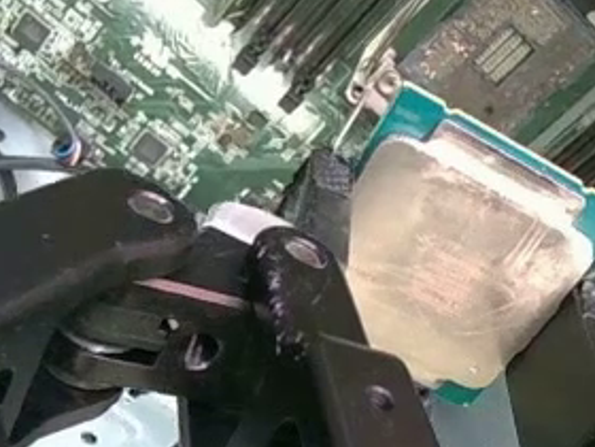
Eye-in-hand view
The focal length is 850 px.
### At which pixel can you see the cpu, and how far away, in centimeters?
(466,252), 14.1 centimeters

